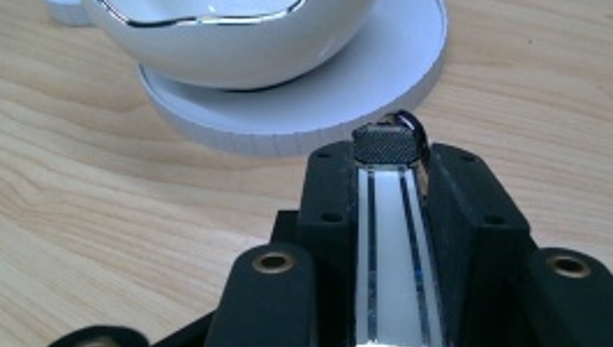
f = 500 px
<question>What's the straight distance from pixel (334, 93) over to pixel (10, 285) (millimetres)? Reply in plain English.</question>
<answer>In the real scene, pixel (334, 93) and pixel (10, 285) are separated by 157 mm, point to point.</answer>
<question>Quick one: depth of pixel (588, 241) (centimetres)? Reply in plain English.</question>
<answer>In camera coordinates, pixel (588, 241) has a depth of 18.8 cm.</answer>
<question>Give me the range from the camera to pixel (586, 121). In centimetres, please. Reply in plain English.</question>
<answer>Relative to the camera, pixel (586, 121) sits at a depth of 22.5 cm.</answer>
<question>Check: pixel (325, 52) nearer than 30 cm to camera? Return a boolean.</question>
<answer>True</answer>
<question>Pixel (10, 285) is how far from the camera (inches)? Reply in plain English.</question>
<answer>The z-distance from the camera to pixel (10, 285) is 8.3 in.</answer>
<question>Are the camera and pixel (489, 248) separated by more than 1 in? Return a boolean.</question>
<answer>True</answer>
